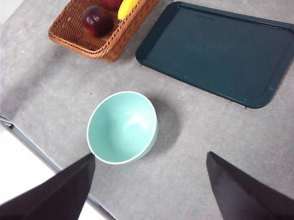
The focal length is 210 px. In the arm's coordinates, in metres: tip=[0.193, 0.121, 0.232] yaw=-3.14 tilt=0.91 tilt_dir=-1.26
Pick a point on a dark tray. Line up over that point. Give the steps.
Dark tray: pixel (216, 51)
Going straight down, the gripper lands at: (202, 193)
Offset right in the picture ≈ 0.050 m
Offset up in the picture ≈ 0.238 m
Picture right, in the arm's axes = (cos(yaw), sin(yaw)) = (cos(-3.14), sin(-3.14)) = (-1.000, -0.002)
Picture up, in the arm's axes = (-sin(yaw), cos(yaw)) = (0.002, -1.000)
Move = offset right * picture right + offset up * picture up = 0.050 * (-1.000, -0.002) + 0.238 * (0.002, -1.000) = (-0.050, -0.238) m
Goal = tip + move = (0.193, 0.121) + (-0.050, -0.238) = (0.143, -0.117) m
Distance to move = sqrt((-0.050)^2 + (-0.238)^2) = 0.243 m
Lined up already (within 0.02 m)? 0.243 >= 0.02, so no
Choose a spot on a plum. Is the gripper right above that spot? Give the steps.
Plum: pixel (97, 20)
Going straight down, the gripper lands at: (202, 193)
Offset right in the picture ≈ -0.174 m
Offset up in the picture ≈ 0.339 m
Picture right, in the arm's axes = (cos(yaw), sin(yaw)) = (cos(-3.14), sin(-3.14)) = (-1.000, -0.002)
Picture up, in the arm's axes = (-sin(yaw), cos(yaw)) = (0.002, -1.000)
Move = offset right * picture right + offset up * picture up = -0.174 * (-1.000, -0.002) + 0.339 * (0.002, -1.000) = (0.175, -0.339) m
Goal = tip + move = (0.193, 0.121) + (0.175, -0.339) = (0.368, -0.218) m
Distance to move = sqrt(0.175^2 + (-0.339)^2) = 0.382 m
Lined up (within 0.02 m)? 0.382 >= 0.02, so no
